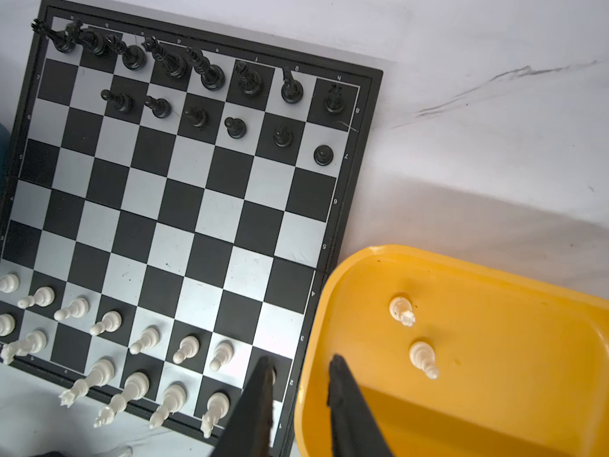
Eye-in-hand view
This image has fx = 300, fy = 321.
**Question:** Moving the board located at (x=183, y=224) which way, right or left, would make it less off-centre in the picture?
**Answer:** right

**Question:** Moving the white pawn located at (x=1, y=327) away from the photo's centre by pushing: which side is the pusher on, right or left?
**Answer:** right

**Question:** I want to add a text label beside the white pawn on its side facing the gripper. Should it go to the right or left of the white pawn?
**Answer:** right

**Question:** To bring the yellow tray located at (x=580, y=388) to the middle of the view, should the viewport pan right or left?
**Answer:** right

